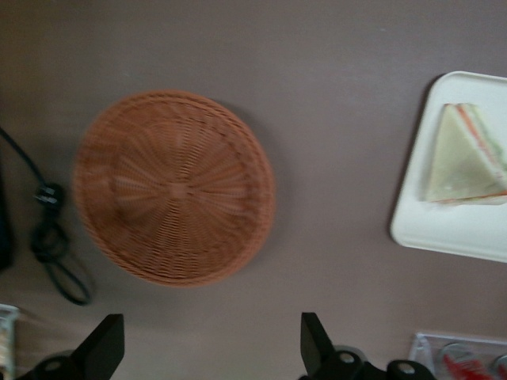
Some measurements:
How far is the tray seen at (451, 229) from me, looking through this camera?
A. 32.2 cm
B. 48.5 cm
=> B
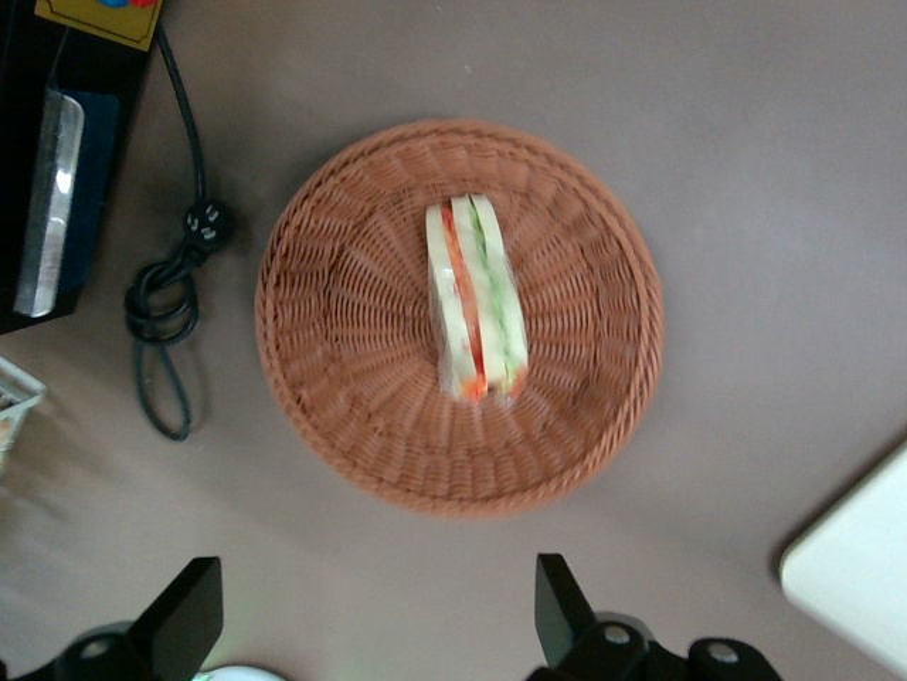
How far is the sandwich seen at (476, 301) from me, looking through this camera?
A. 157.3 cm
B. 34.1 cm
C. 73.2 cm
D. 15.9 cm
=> B
